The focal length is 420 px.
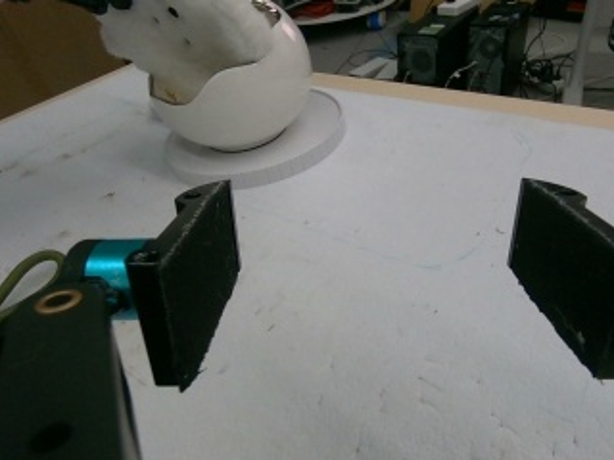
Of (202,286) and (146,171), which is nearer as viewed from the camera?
(202,286)

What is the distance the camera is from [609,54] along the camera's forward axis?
181.3cm

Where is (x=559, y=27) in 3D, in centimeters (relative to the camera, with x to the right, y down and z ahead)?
(137.3, -110.4, 214.8)

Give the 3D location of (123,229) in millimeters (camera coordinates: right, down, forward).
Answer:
(-139, -1, 330)

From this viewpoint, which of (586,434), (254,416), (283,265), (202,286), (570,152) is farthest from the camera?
(570,152)

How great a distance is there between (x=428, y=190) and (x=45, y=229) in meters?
0.304

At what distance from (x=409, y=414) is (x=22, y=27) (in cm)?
152.2

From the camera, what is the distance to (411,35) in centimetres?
145.0

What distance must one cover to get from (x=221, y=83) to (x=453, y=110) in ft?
0.694

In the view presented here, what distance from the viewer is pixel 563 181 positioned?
0.275 meters

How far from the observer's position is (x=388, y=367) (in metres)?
0.199

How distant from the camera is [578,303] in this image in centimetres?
8.3

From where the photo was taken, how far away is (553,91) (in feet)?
5.324

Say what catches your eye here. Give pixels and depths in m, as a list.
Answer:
- cloth [185,29]: 0.296 m
- bowl [231,87]: 0.298 m

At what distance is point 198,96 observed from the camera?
0.987 ft

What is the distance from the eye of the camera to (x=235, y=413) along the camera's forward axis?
0.197m

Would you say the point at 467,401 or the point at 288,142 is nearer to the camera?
the point at 467,401

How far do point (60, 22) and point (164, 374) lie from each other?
151.3cm
